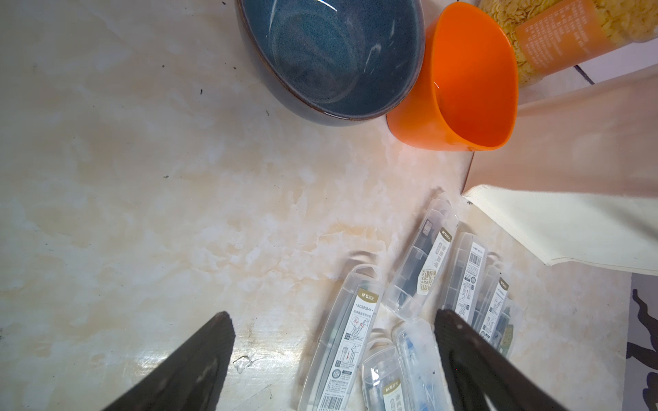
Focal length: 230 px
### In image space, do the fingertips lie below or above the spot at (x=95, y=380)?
The fingertips appear above the spot at (x=95, y=380) in the photo.

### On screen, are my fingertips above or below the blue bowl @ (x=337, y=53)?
The fingertips appear below the blue bowl @ (x=337, y=53) in the shot.

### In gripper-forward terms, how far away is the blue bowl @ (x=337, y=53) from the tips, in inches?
The blue bowl: 7.2 inches.

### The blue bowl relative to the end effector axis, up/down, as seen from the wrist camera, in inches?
I'd say 4.1 inches up.

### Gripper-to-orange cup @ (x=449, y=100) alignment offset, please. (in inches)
5.4 inches to the right and 2.4 inches up should do it.

